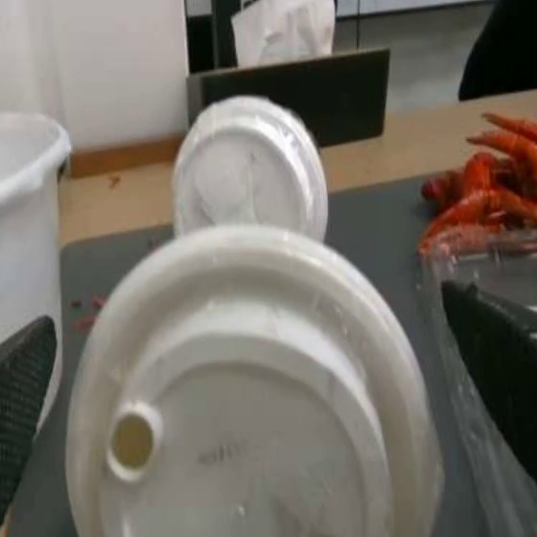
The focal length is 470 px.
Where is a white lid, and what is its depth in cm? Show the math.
Position in the image: (253, 457)
Edges: (68, 428), (427, 404)
Apparent size = sqrt((427 - 68)^2 + (428 - 404)^2) = 360 px
Real size: about 8.4 cm
Depth = focal length * real size / apparent size = 470 * 8.4 / 360 = 11.0 cm
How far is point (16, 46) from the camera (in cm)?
55.7
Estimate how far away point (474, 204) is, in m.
0.301
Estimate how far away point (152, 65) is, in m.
0.554
